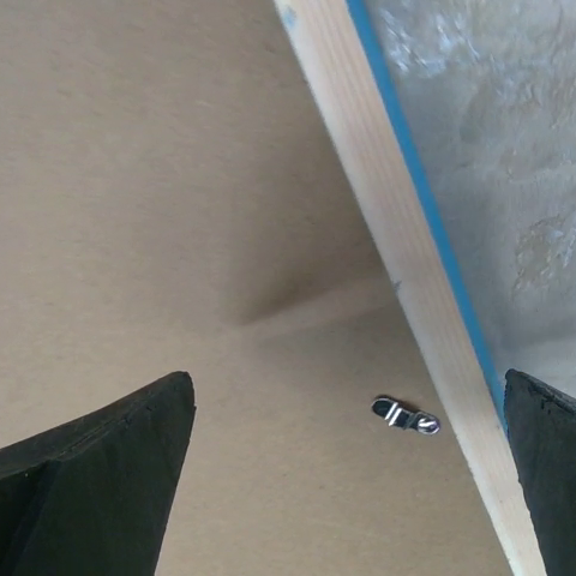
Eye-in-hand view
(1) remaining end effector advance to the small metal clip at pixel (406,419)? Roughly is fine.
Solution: Roughly 1 centimeter ahead of the tips.
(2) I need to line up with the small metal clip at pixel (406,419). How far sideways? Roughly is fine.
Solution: From here, 2 centimeters to the right.
